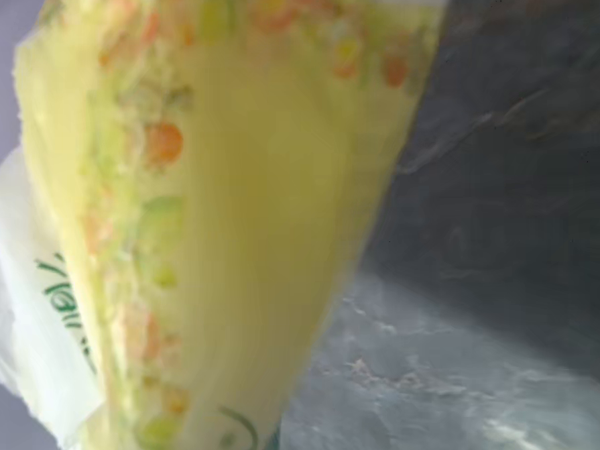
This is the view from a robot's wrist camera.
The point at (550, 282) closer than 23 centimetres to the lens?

Yes.

